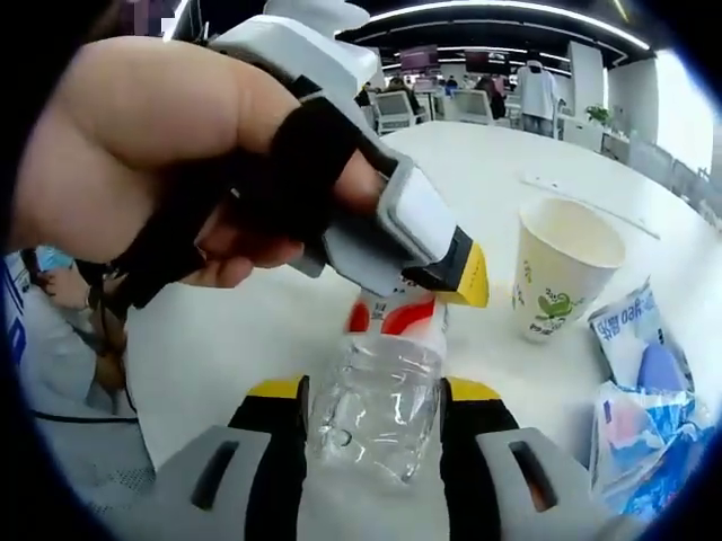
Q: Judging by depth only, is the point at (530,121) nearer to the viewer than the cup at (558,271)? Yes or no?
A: no
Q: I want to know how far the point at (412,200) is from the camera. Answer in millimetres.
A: around 64 millimetres
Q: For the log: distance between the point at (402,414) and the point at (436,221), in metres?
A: around 0.074 metres
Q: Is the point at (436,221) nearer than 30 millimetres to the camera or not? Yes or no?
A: no
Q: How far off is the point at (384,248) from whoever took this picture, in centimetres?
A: around 7.7 centimetres
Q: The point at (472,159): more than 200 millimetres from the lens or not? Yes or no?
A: yes
